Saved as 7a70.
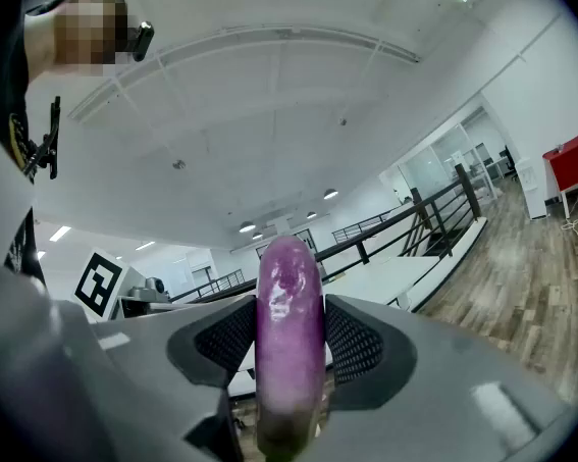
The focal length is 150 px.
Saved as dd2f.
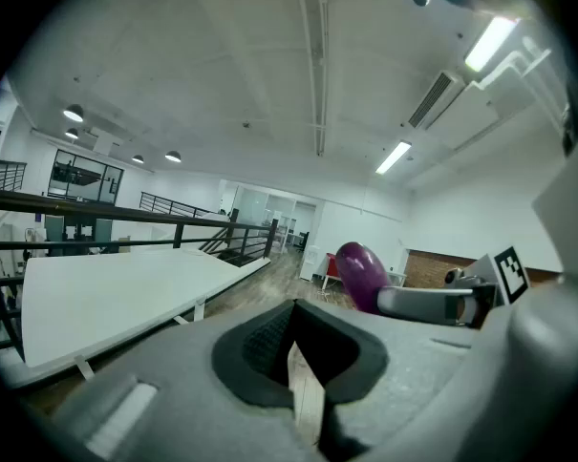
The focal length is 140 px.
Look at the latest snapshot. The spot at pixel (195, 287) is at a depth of 0.65 m.
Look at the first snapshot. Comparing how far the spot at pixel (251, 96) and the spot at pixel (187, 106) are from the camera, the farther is the spot at pixel (251, 96).
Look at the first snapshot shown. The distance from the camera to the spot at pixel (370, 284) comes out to 0.89 m.
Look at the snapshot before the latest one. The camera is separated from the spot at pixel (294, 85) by 2.00 m.
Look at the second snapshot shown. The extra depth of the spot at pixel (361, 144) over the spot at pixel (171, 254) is 1.92 m.
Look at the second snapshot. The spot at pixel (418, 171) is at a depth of 2.72 m.
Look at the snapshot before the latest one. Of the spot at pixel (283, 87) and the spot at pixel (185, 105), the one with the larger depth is the spot at pixel (283, 87).
